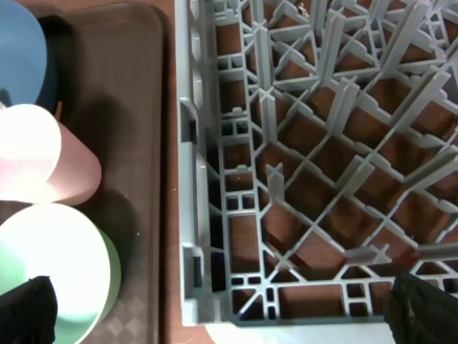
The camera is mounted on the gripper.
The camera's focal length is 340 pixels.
Operator: Would someone who claims the pink cup lies left of the image centre be mistaken?
Robot: no
Operator: Viewed in portrait after a clockwise quarter-turn, does the pink cup lie toward the bottom or top?
Robot: top
